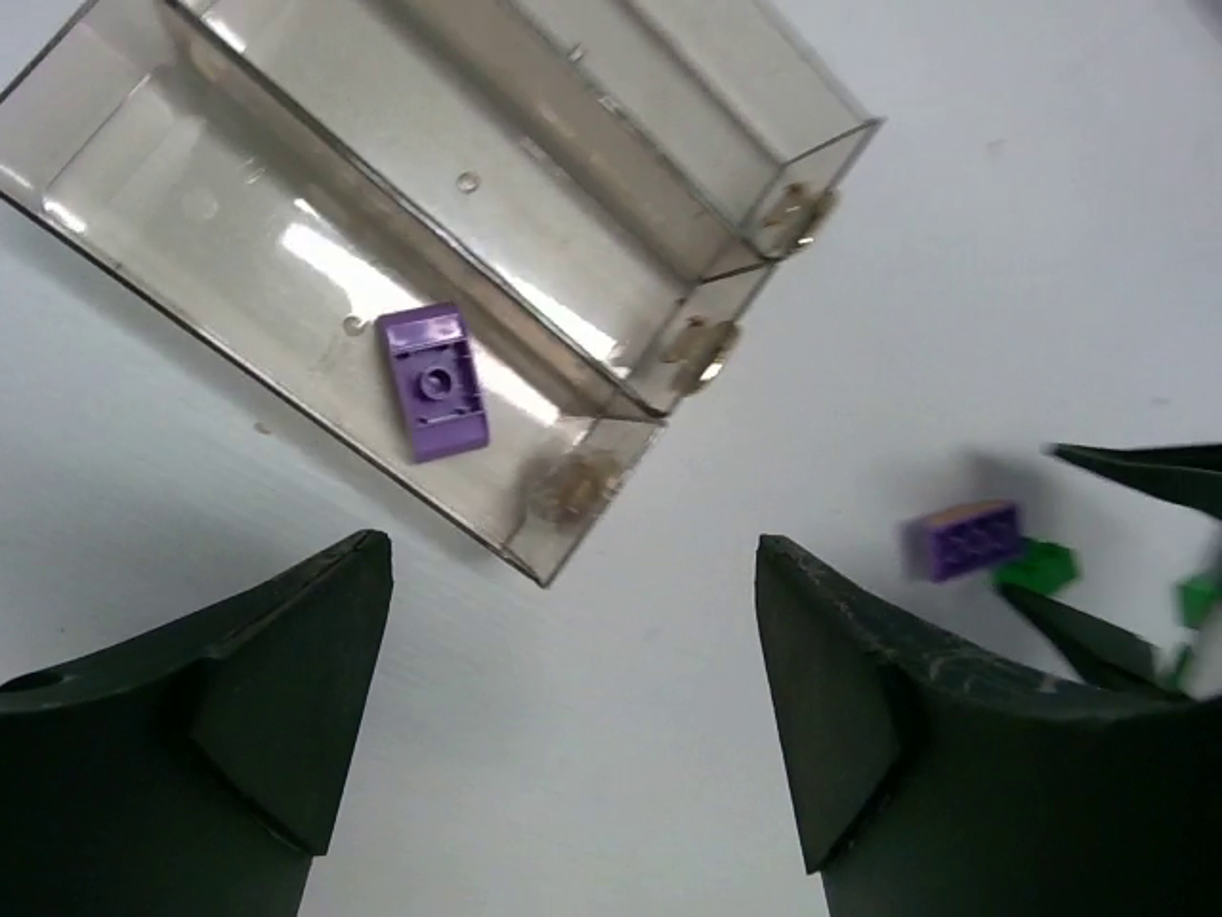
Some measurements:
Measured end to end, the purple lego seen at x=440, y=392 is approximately 6 centimeters.
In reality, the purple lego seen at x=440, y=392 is 3 centimeters wide.
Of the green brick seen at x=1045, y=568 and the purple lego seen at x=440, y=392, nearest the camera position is the purple lego.
